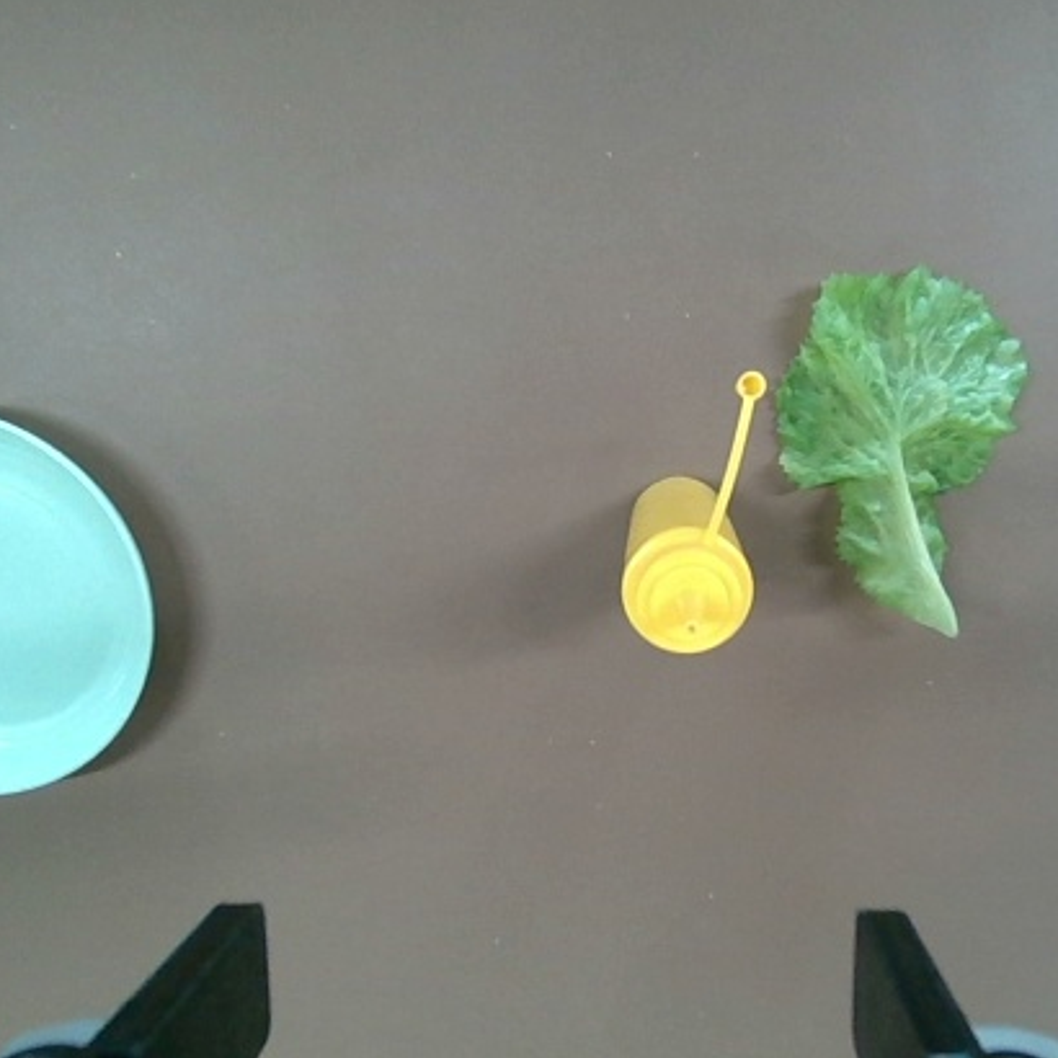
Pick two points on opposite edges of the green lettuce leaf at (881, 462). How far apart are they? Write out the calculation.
Physical size ≈ 14.1 cm
Opposite edges: (852, 565), (935, 275)
Apparent size = √((935 − 852)² + (565 − 275)²) = 302 px
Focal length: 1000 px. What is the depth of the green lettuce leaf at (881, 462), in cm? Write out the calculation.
Depth = focal length × physical size / apparent size = 1000 × 14.1 / 302 = 46.7 cm
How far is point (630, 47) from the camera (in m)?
0.449
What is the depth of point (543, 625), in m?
0.510
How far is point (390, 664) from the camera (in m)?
0.515
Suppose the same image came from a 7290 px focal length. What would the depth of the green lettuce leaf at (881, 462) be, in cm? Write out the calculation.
Depth = focal length × physical size / apparent size = 7290 × 14.1 / 302 = 340.4 cm
